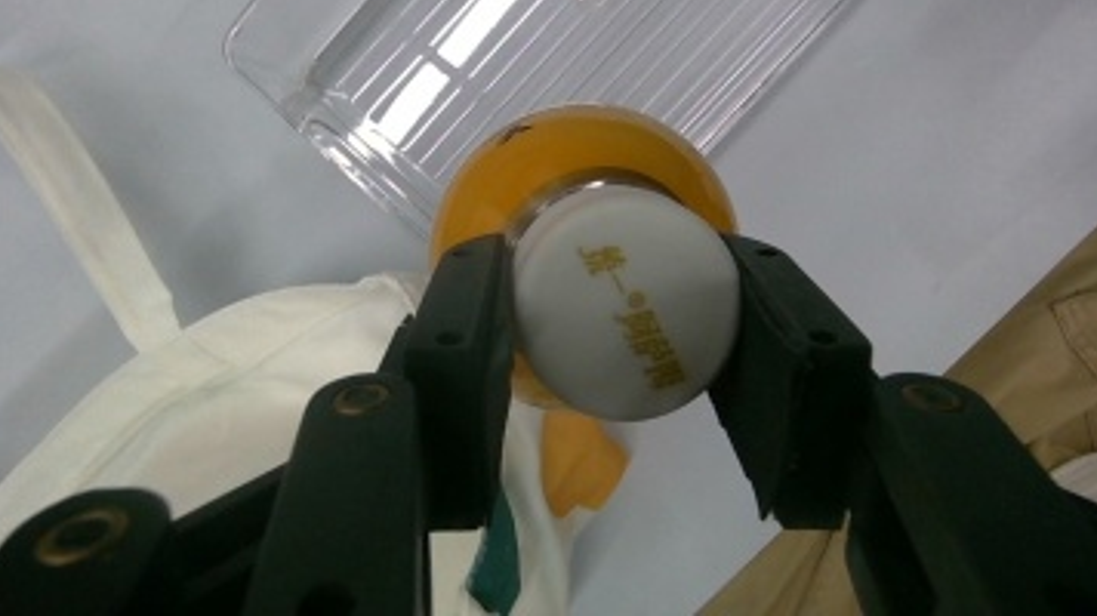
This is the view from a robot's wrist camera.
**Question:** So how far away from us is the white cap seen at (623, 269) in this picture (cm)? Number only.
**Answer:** 9.0

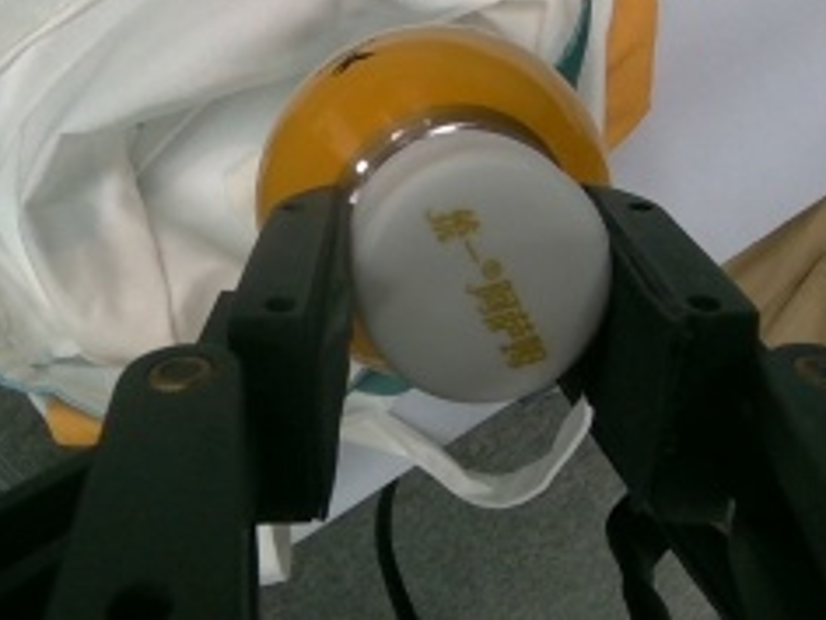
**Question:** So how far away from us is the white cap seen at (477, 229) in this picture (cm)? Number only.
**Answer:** 9.0

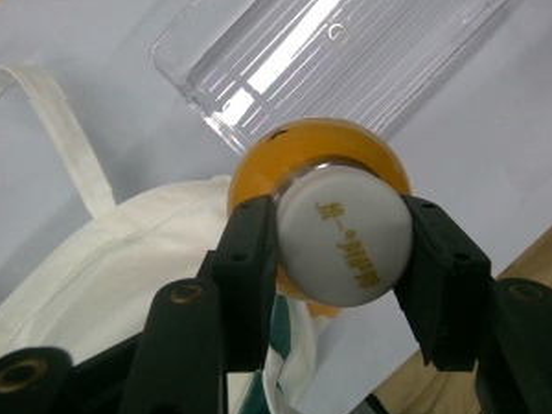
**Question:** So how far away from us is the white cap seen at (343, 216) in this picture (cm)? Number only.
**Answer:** 9.0

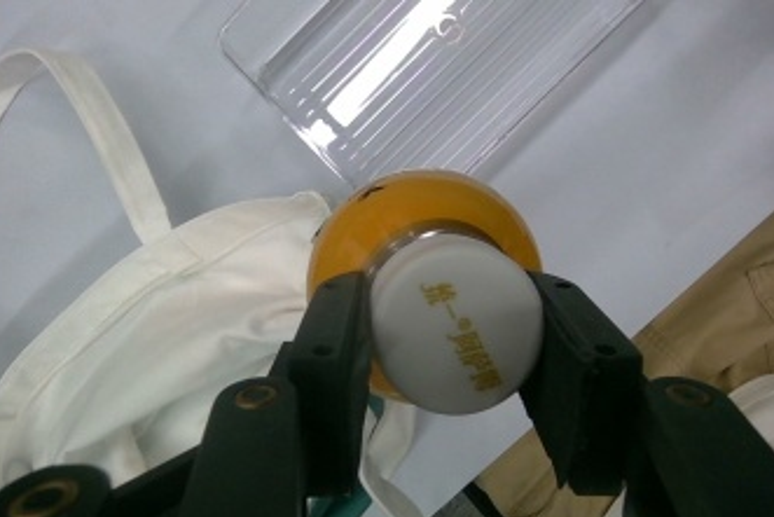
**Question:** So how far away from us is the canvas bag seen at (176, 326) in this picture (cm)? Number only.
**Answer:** 31.2

